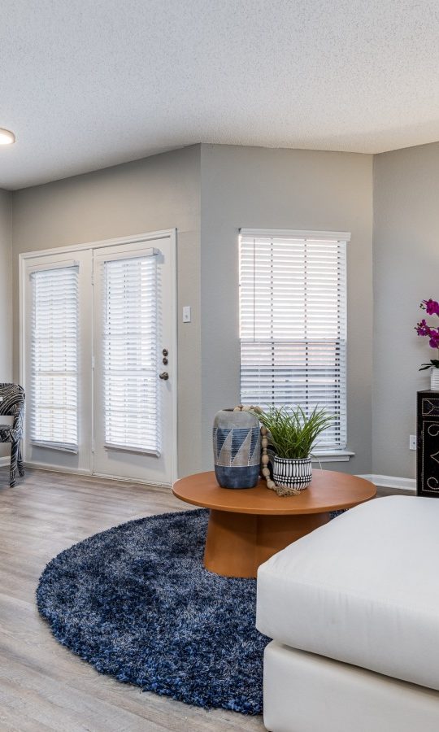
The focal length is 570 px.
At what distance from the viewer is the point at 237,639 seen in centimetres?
193

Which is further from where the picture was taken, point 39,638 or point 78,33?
point 78,33

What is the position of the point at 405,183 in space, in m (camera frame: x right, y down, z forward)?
(1.43, -1.41, 4.42)

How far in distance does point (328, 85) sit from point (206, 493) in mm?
2536

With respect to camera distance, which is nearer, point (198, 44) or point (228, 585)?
point (228, 585)

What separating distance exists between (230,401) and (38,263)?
7.70ft

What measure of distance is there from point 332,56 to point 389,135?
125 centimetres

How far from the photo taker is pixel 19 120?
12.9 ft

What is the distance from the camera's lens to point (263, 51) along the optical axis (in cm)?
304

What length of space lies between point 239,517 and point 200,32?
236cm

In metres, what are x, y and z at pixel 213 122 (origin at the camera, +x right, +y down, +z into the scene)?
(-0.04, -1.68, 3.94)

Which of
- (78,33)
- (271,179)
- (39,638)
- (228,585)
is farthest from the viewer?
(271,179)

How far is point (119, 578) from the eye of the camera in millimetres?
2498

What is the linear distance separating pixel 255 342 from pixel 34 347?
225 centimetres

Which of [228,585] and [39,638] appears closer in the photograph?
[39,638]

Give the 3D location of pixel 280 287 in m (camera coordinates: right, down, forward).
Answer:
(0.47, -0.61, 4.42)

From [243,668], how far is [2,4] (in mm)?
2923

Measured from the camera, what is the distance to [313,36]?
2.90 m

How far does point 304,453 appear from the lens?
258 centimetres

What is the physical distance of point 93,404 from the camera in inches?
194

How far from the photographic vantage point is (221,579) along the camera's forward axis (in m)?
2.45

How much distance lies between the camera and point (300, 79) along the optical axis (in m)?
3.36

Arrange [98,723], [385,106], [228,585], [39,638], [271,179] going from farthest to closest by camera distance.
[271,179] → [385,106] → [228,585] → [39,638] → [98,723]
